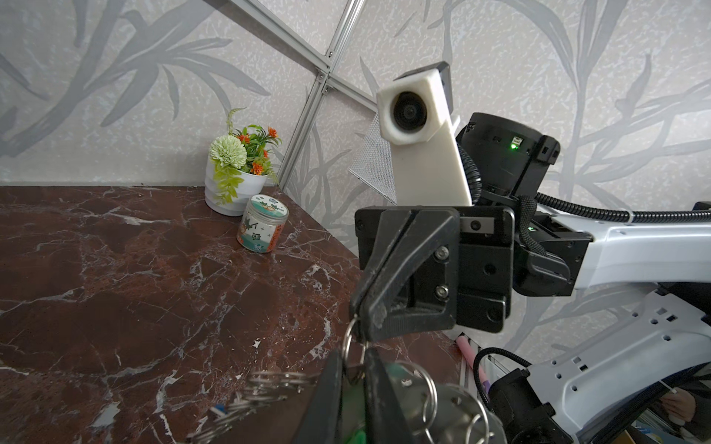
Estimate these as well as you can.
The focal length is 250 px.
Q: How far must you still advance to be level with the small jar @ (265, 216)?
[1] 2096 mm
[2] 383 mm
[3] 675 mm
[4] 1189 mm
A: 2
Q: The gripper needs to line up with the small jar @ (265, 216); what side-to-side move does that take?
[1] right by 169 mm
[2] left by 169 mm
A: 2
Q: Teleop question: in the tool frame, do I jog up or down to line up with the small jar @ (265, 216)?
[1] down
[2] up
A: 1
